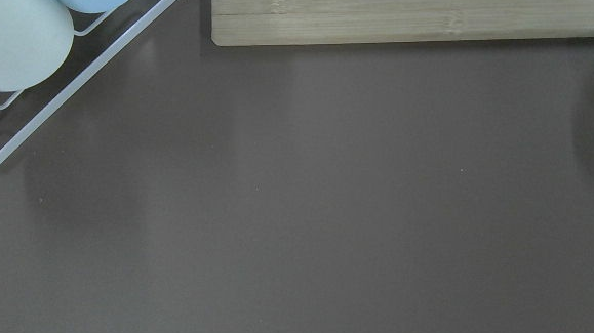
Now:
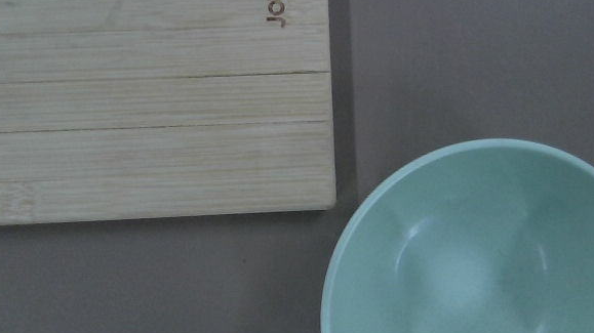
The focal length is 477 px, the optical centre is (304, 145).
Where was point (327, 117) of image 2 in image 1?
out of view
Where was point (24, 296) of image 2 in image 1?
[442, 86]
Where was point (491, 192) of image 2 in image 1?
out of view
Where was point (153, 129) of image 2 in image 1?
out of view
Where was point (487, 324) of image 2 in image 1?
out of view
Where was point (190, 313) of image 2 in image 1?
[546, 99]
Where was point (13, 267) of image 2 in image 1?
[436, 68]
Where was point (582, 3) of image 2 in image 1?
out of view
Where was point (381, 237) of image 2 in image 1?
out of view
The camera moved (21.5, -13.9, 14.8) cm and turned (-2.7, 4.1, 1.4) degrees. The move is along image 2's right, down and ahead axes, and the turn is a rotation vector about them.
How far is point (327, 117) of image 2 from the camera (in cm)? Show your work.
Match in image 1: out of view, so can't triangulate
Depth: about 22.1 cm
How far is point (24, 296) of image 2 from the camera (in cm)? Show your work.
Match in image 1: (442, 86)
Lens distortion: small
Without the rotation = (442, 86) rotated by (2.7, -4.1, -1.4) degrees = (405, 61)
Parallax in x = 405 - 24 = 381 px
Pixels from centre = 405 - 304 = 101 px
Depth = (focal length * move right - pixels from centre * move ahead) / parallax = (477 * 21.5 - 101 * 14.8) / 381 = (10255.5 - 1494.8) / 381 = 8760.7 / 381 = 23.0 cm
